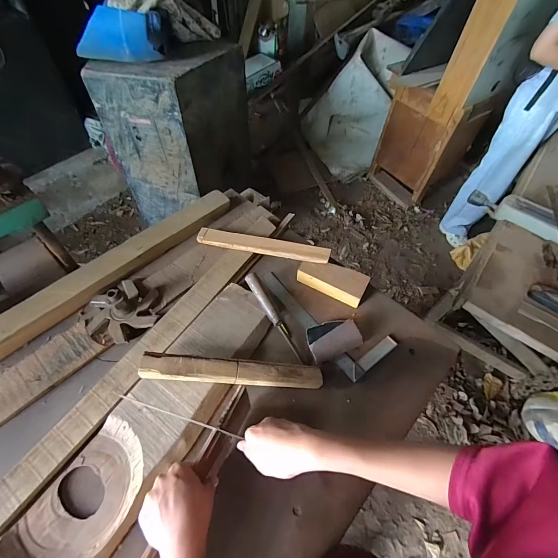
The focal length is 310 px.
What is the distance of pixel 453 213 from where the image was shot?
1760 mm

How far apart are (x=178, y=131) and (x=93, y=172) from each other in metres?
1.029

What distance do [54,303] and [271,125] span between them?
2242 millimetres

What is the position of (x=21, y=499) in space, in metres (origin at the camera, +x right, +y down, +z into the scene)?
(-0.377, 0.322, 0.453)

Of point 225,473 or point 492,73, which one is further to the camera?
point 492,73

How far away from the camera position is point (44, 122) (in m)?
1.569

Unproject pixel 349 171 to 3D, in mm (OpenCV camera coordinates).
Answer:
(484, -738, 2119)

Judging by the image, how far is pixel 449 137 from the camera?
1570 mm

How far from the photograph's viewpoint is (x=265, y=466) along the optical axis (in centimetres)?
35.0

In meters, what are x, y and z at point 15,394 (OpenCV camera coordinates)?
(-0.455, 0.200, 0.535)

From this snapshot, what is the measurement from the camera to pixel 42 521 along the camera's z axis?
0.442 meters

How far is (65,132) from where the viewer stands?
1.677 meters

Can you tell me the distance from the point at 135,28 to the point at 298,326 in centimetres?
108.6

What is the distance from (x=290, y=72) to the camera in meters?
2.225

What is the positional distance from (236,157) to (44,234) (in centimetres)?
97.6

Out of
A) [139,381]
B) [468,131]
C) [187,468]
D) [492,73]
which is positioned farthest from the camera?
[468,131]

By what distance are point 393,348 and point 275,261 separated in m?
0.324

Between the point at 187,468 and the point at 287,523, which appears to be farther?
the point at 287,523

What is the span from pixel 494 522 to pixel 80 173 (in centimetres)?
219.9

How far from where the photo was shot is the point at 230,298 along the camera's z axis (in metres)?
0.645

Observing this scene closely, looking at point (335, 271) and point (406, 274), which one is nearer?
point (335, 271)

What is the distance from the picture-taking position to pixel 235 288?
0.660 meters

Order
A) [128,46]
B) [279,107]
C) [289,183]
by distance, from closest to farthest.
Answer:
[128,46] < [289,183] < [279,107]
